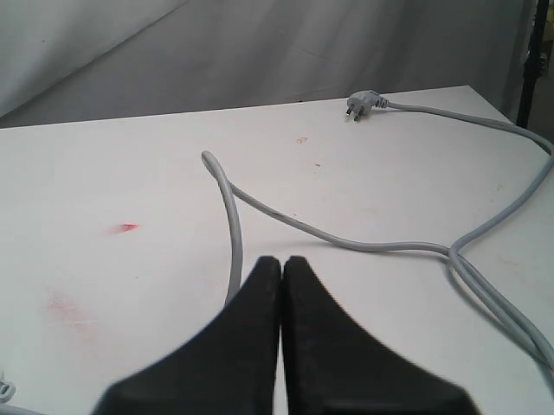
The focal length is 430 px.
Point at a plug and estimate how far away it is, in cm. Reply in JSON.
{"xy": [361, 105], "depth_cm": 60.5}
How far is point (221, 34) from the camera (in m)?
0.904
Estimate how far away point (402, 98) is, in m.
0.661
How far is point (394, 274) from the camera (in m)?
0.364
